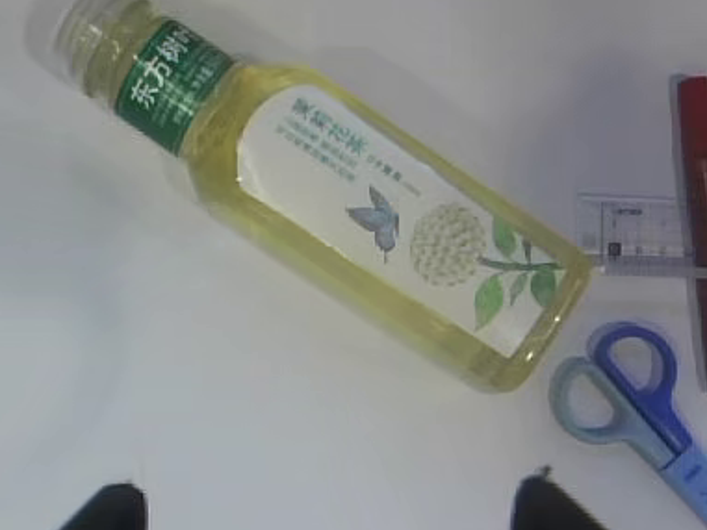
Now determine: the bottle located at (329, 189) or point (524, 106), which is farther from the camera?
point (524, 106)
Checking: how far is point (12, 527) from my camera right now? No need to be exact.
34 centimetres
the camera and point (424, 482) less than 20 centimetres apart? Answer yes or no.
no
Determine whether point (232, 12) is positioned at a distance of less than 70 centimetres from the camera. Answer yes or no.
yes
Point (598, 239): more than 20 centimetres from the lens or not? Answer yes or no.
yes
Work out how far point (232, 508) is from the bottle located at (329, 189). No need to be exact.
13 centimetres
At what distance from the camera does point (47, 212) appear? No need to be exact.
35 centimetres
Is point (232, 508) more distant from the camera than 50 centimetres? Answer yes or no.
no
